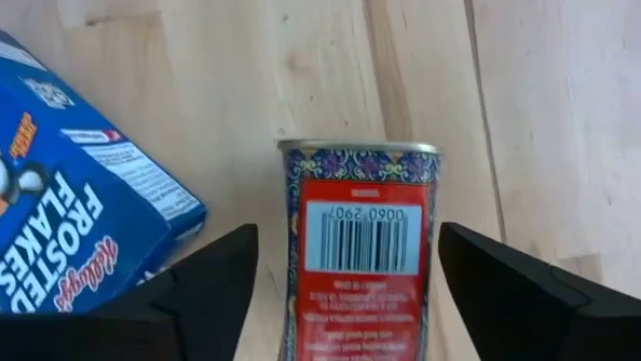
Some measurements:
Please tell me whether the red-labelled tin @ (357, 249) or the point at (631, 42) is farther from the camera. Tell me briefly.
The point at (631, 42), it's more distant.

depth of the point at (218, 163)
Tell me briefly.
158 mm.

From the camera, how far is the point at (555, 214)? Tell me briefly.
156 mm or so.

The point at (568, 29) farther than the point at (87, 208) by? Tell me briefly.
The gap is 30 mm.

